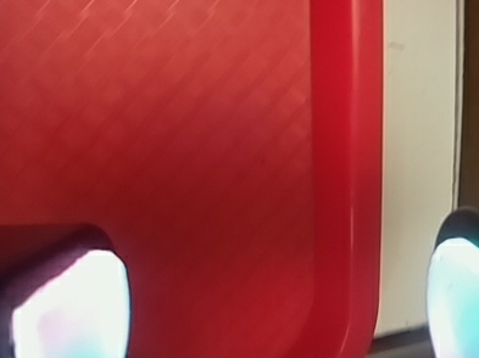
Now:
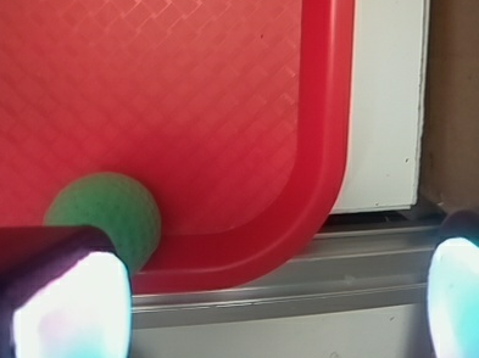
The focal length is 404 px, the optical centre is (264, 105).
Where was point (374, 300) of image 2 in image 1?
out of view
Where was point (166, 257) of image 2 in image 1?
out of view
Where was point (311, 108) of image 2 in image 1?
[330, 246]
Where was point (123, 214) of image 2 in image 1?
out of view
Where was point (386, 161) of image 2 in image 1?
[417, 276]
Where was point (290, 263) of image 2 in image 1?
out of view
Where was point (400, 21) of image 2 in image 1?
[428, 114]
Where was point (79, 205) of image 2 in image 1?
out of view
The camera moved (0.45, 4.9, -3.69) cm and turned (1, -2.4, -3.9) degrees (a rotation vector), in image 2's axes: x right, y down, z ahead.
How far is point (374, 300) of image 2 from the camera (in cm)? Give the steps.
Same point in image 1: out of view, so can't triangulate
Estimated depth ≈ 18.3 cm
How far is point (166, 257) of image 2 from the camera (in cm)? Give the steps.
Same point in image 1: out of view, so can't triangulate
Estimated depth ≈ 16.1 cm
